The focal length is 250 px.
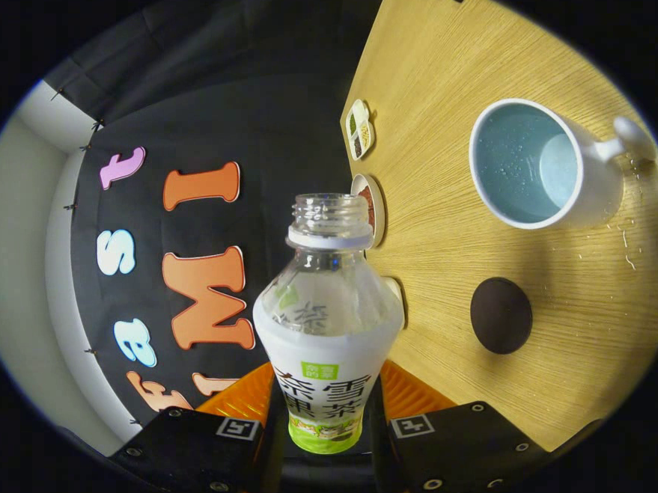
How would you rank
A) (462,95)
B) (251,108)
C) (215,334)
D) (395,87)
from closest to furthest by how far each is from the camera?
1. (462,95)
2. (395,87)
3. (215,334)
4. (251,108)

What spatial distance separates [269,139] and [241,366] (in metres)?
0.908

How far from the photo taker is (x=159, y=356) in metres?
0.646

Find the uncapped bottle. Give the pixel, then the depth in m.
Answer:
(327, 329), 0.075 m

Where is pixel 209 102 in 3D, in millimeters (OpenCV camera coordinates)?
(-528, -749, 813)

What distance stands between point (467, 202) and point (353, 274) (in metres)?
0.277

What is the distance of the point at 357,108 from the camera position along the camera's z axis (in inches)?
22.80

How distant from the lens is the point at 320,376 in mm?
79

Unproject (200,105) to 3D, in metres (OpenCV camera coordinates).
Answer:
(-0.571, -0.738, 0.808)

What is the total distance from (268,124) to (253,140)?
9.9cm

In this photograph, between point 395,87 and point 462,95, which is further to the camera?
point 395,87

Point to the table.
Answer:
(439, 52)

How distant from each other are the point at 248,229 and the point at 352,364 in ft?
2.385

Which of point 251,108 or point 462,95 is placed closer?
point 462,95

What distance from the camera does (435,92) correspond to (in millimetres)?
271

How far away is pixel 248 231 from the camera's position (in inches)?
29.31

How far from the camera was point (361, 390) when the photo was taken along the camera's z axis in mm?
90

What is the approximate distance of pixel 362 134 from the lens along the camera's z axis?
0.580 m

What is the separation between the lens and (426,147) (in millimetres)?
347
